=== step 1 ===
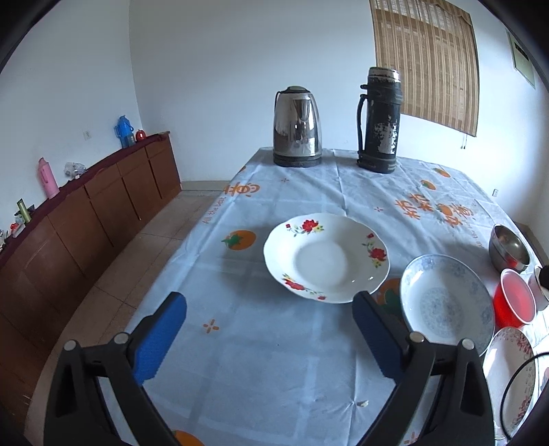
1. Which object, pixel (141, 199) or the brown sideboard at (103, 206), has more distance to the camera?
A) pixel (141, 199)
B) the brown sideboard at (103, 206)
A) pixel (141, 199)
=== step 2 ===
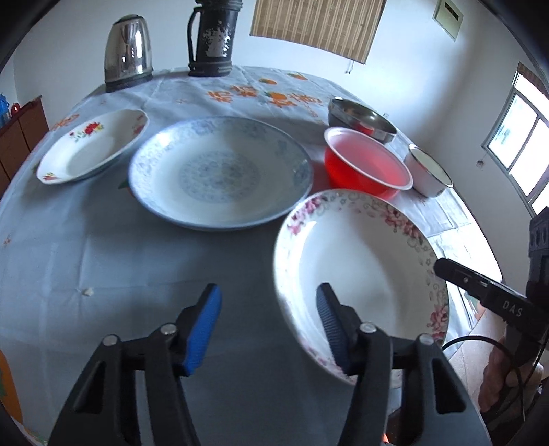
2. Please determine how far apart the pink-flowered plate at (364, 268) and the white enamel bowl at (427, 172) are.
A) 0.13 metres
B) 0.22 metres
B) 0.22 metres
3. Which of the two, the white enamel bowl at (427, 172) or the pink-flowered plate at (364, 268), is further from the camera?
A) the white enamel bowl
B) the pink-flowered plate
A) the white enamel bowl
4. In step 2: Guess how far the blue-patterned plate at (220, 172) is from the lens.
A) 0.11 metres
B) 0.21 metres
B) 0.21 metres
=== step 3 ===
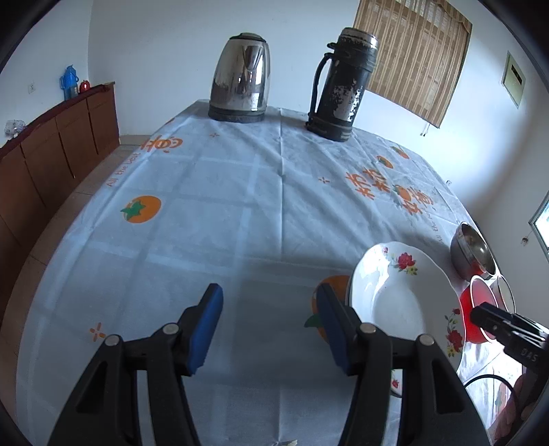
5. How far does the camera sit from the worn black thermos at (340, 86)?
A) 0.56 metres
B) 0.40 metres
B) 0.40 metres
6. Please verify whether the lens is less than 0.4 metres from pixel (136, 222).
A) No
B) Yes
B) Yes
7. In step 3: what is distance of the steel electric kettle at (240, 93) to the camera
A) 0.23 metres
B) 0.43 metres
B) 0.43 metres
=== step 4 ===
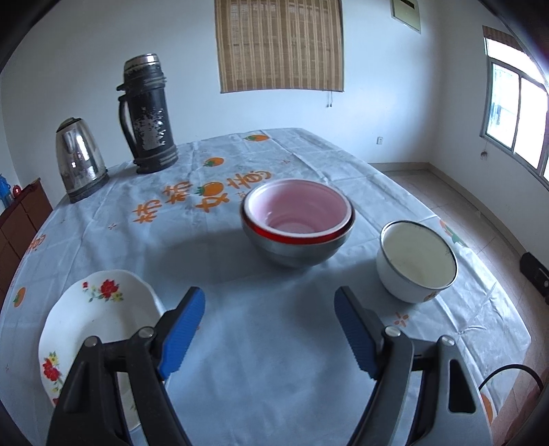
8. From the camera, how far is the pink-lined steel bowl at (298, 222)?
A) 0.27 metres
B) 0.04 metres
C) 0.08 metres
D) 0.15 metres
A) 0.27 metres
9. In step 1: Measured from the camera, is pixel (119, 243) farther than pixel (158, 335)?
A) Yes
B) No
A) Yes
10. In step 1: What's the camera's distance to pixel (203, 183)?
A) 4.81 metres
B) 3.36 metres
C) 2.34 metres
C) 2.34 metres
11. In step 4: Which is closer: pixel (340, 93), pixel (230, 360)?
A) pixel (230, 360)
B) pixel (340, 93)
A) pixel (230, 360)
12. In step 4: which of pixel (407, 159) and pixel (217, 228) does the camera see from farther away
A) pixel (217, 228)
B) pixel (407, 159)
B) pixel (407, 159)
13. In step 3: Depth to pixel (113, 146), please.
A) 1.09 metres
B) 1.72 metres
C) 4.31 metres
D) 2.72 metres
B) 1.72 metres
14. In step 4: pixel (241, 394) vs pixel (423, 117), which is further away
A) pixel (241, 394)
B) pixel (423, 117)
B) pixel (423, 117)
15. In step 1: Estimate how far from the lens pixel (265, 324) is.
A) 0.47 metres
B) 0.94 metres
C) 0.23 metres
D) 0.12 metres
C) 0.23 metres
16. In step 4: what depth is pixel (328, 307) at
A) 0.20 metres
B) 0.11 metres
A) 0.20 metres
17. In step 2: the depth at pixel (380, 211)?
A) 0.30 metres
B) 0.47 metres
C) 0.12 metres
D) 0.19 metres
D) 0.19 metres
